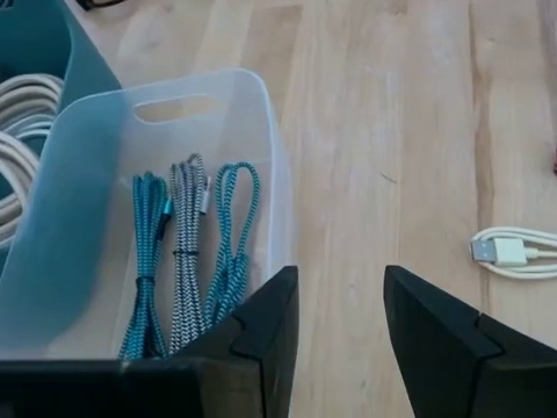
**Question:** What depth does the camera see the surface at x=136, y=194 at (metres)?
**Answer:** Somewhere near 0.278 metres.

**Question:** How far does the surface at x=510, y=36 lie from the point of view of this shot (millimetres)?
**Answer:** Depth: 267 millimetres.

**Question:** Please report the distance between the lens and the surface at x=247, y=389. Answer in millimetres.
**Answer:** It's roughly 52 millimetres from the lens.

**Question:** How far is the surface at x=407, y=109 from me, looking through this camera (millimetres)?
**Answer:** Estimated at 266 millimetres.

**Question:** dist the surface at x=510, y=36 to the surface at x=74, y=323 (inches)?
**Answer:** About 14.8 inches, straight-line.

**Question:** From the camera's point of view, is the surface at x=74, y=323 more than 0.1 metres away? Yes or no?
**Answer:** yes

